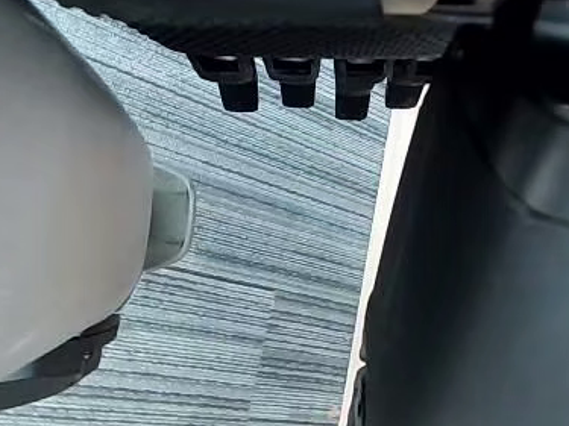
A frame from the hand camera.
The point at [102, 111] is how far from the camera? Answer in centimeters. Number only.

10

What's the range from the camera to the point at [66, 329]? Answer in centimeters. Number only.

10

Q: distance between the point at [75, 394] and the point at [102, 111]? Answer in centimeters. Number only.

43

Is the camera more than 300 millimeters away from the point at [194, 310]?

yes

